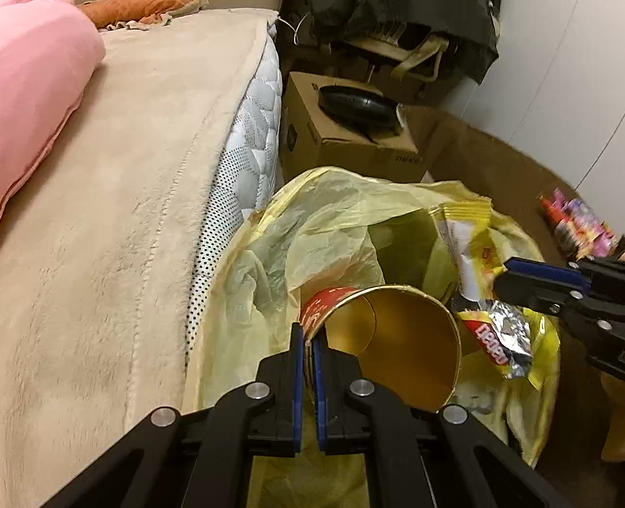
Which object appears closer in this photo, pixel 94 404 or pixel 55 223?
pixel 94 404

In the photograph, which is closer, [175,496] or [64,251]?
[175,496]

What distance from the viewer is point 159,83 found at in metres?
0.261

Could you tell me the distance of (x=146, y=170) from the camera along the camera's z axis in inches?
6.63

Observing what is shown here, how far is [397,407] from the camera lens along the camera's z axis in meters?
0.068

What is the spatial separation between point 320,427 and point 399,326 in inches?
3.48

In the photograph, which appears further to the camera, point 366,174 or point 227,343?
point 366,174

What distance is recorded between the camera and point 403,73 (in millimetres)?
834

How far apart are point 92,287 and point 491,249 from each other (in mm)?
202

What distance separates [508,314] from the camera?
13.3 centimetres

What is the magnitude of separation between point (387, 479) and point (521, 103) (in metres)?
1.321

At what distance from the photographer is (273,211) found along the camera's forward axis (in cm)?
18.4

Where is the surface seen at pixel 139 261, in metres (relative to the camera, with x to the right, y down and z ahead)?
(-0.085, 0.003, 0.128)

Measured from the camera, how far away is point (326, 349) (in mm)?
98

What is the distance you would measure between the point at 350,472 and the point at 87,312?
0.137 m

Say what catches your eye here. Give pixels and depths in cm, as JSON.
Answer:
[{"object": "beige cover", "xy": [88, 241], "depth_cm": 12.6}, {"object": "cardboard box", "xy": [341, 139], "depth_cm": 64.0}, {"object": "open yellow trash bag", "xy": [331, 221], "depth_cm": 18.0}]

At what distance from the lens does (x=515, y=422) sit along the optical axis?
120 mm

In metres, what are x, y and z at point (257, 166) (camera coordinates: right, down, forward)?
(-0.048, -0.076, 0.248)
